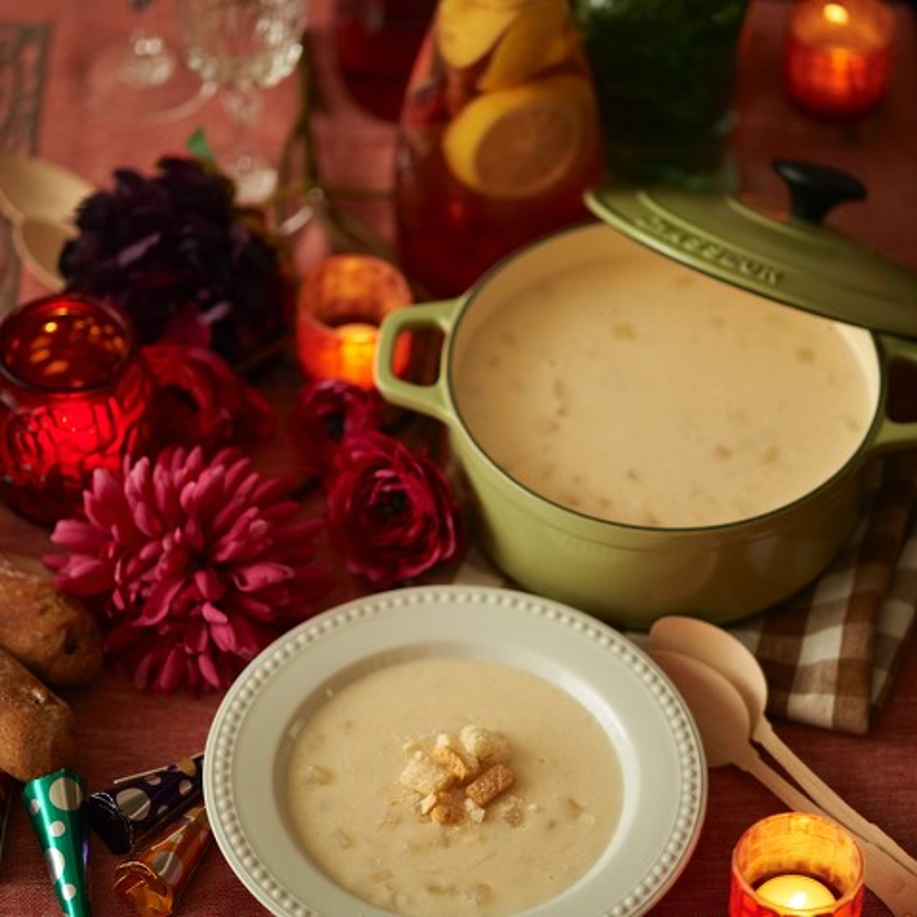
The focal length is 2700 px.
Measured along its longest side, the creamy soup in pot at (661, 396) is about 0.7 feet.
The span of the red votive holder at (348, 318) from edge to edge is 0.2 feet.
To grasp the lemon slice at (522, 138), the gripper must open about 0.3 feet.
